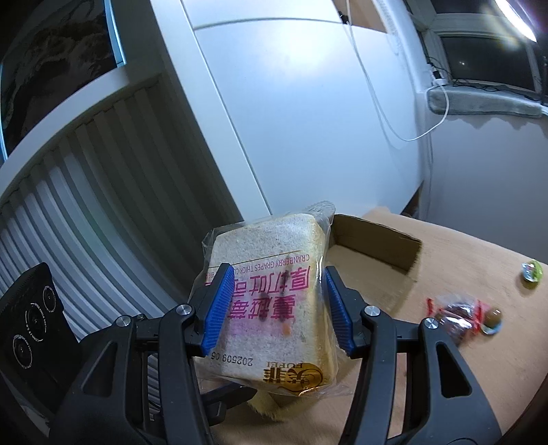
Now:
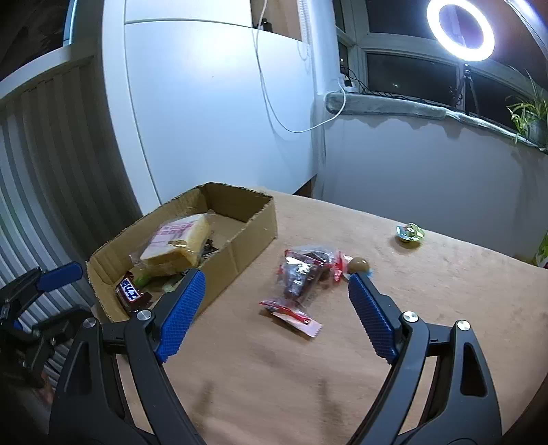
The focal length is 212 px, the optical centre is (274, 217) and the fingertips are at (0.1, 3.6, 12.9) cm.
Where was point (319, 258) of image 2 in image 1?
[466, 315]
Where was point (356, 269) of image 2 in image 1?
[492, 321]
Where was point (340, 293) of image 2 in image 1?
[476, 347]
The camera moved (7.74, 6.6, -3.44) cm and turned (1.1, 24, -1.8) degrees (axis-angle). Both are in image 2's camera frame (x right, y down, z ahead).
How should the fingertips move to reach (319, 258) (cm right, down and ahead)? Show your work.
Match in image 1: (466, 315)
Lens distortion: too large to triangulate
Depth: about 24.4 cm
Right of the camera: about 5.3 cm
Down from the camera: about 4.9 cm
Offset = (right, down, depth) - fingertips = (5.3, 4.9, 24.4) - (0.1, 3.6, 12.9) = (5.2, 1.3, 11.5) cm
If I closed now, would that point be between the fingertips? no
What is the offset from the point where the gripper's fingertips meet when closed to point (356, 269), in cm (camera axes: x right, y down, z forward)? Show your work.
Match in image 1: (492, 321)
Lens distortion: too large to triangulate
Depth: about 23.9 cm
Right of the camera: about 10.0 cm
Down from the camera: about 6.4 cm
Offset = (right, down, depth) - fingertips = (10.0, 6.4, 23.9) - (0.1, 3.6, 12.9) = (9.9, 2.8, 11.0) cm
If I closed now, would that point be between the fingertips? no
